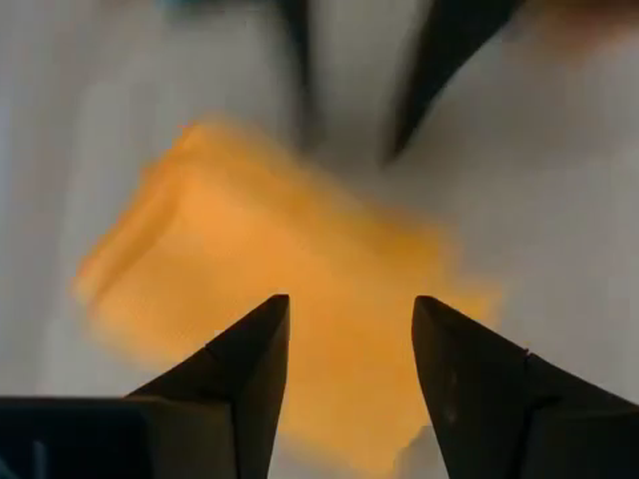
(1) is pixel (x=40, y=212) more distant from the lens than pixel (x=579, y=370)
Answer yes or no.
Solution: yes
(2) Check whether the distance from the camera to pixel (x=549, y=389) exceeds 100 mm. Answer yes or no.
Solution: no
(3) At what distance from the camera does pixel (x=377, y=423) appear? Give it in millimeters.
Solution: 179 mm
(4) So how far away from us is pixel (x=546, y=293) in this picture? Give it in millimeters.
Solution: 184 mm
